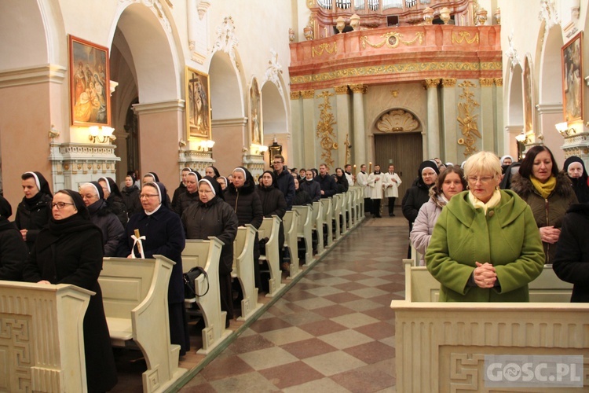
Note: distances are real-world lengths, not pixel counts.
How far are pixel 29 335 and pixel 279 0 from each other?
17830mm

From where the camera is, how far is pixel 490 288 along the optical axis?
8.66 ft

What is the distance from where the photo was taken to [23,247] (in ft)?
12.3

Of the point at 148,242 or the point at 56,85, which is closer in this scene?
the point at 148,242

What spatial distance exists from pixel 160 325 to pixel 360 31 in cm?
1667

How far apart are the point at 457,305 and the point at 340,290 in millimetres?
4767

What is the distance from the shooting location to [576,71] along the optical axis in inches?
374

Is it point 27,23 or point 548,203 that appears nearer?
point 548,203

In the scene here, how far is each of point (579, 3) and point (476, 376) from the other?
30.3 feet

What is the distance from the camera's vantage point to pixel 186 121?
1106 cm

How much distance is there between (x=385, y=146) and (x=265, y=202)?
13889 mm

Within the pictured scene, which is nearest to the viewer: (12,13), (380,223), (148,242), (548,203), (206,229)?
(548,203)

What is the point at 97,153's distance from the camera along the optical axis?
26.7 feet

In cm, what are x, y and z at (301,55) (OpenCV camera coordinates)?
(26, -550, 1977)

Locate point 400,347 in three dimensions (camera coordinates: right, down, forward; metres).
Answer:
(0.53, 0.74, 2.50)

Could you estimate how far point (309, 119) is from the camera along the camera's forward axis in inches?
781

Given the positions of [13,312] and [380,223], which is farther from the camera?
[380,223]

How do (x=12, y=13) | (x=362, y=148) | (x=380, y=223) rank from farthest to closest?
(x=362, y=148) > (x=380, y=223) > (x=12, y=13)

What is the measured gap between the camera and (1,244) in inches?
145

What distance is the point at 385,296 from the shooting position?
6738mm

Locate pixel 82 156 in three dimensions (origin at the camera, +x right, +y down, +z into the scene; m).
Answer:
(-3.24, -0.61, 7.73)

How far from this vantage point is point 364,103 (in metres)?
19.5

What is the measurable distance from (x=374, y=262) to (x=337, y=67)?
11.6 meters
